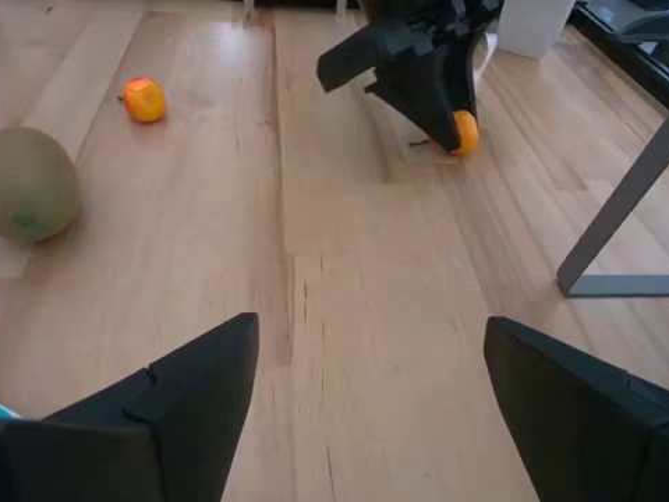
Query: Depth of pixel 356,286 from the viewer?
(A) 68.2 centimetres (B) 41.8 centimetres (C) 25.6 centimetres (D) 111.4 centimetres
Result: C
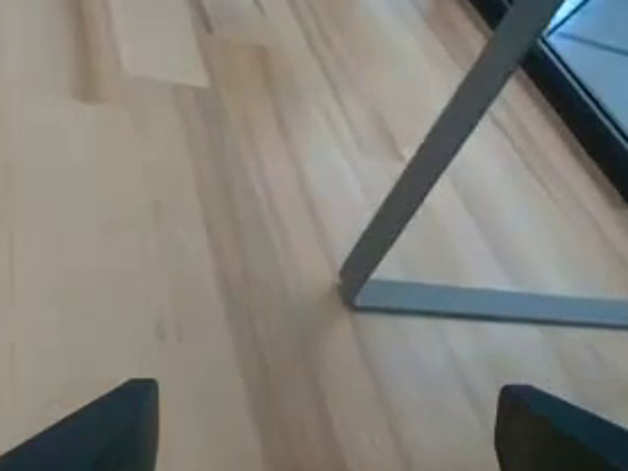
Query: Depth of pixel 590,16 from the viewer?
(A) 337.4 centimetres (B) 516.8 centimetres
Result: A
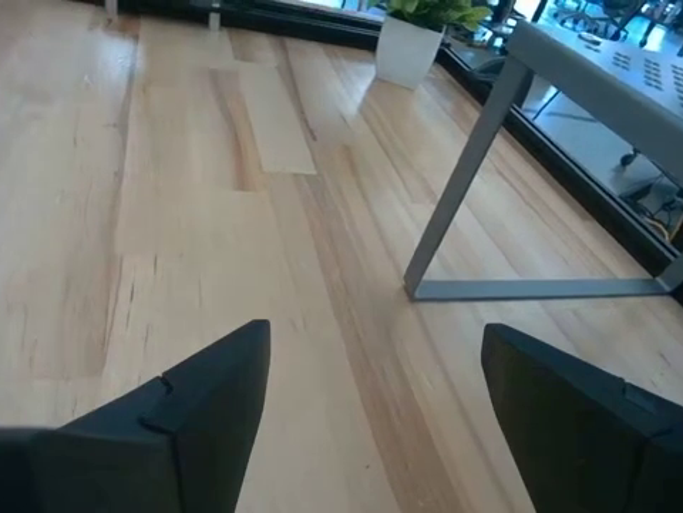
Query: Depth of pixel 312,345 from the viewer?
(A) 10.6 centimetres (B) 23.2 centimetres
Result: B
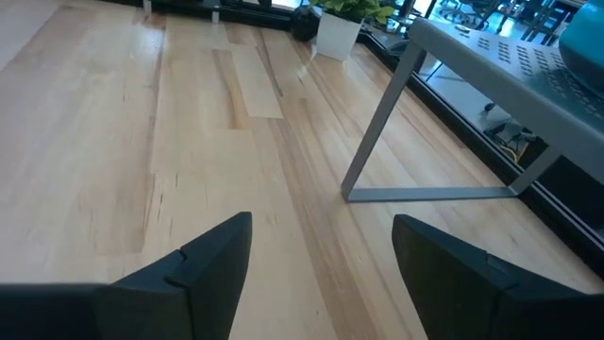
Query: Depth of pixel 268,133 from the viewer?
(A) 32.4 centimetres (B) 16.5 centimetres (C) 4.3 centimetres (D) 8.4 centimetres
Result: A
